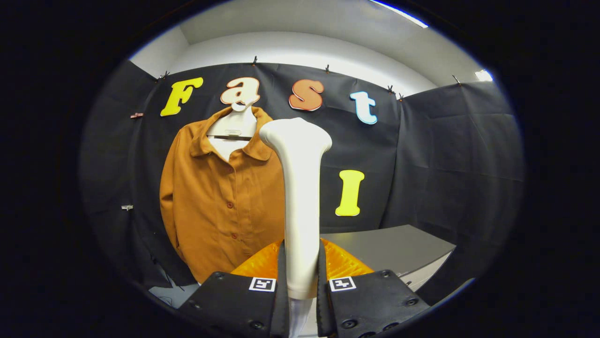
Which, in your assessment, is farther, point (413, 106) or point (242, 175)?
point (413, 106)

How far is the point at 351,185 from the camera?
859mm

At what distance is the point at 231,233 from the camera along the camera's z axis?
331 millimetres

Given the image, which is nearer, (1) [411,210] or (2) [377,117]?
(1) [411,210]

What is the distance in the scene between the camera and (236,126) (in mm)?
360

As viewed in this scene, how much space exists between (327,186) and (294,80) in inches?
29.93

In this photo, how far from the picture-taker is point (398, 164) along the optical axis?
0.91 meters

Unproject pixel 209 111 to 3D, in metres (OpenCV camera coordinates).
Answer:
(-0.531, -0.414, 0.667)

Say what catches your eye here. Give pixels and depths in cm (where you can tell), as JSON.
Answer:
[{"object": "garment steamer", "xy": [300, 188], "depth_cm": 12.2}, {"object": "white hanger", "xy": [233, 124]}]

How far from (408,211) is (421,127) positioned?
651mm

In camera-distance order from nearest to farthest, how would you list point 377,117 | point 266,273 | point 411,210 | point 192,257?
point 266,273, point 192,257, point 411,210, point 377,117

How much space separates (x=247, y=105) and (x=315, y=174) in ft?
1.19

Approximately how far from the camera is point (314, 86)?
2.581 ft

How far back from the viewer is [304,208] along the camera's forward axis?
0.12m

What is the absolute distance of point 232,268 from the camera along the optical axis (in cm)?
32.1

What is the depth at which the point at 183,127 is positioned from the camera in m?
0.33

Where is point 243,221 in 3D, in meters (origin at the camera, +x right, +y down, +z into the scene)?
(-0.148, 0.130, 0.340)

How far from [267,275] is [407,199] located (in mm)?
1024
